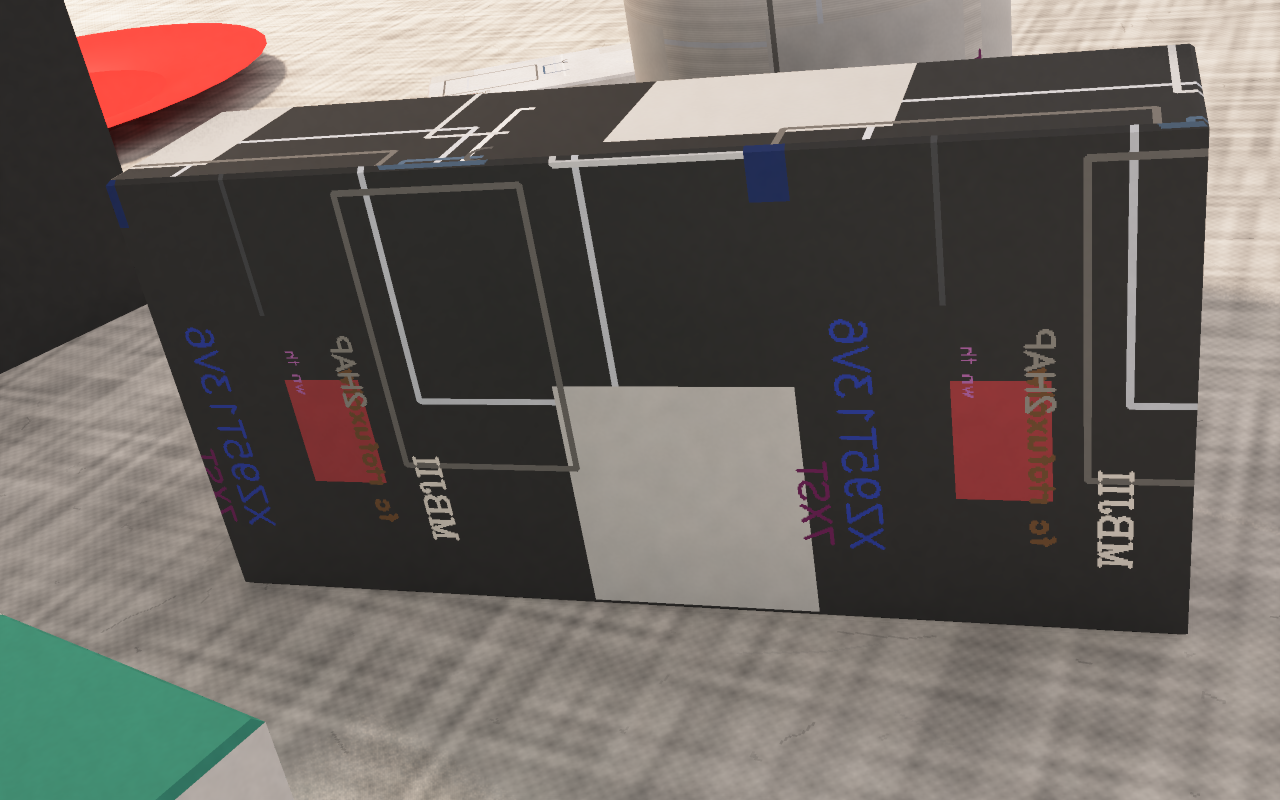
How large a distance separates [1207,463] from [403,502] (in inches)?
6.18

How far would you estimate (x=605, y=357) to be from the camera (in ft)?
0.77

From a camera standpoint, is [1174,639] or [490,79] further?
[490,79]

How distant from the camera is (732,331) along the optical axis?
224mm

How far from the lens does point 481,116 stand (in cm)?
24.4

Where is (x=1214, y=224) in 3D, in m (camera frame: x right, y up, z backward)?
(0.153, 0.047, -0.368)

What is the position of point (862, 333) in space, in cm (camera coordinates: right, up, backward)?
(3.5, 1.0, -21.8)

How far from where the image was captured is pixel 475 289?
0.768ft

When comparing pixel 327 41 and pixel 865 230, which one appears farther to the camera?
pixel 327 41

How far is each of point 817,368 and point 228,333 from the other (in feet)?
0.36

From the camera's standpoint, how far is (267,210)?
0.781 feet

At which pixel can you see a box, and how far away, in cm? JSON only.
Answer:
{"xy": [706, 338], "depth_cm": 22.6}

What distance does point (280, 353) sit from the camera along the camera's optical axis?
0.830 ft

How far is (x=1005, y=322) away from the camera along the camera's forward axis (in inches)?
8.26

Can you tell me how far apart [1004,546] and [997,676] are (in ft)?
0.07

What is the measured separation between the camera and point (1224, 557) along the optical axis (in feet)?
0.81

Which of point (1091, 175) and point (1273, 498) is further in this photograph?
point (1273, 498)

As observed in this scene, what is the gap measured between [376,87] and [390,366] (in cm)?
42.1
